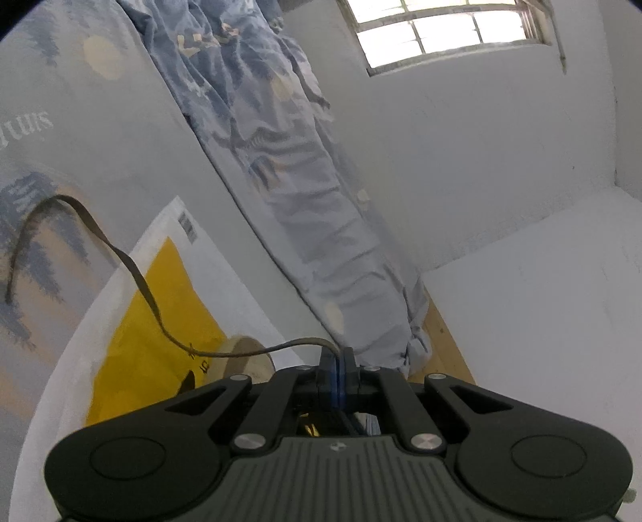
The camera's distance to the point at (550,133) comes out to 131 cm.
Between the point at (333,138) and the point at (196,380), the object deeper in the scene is the point at (333,138).
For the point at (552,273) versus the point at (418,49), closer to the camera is the point at (418,49).
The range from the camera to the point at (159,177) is 29 cm.
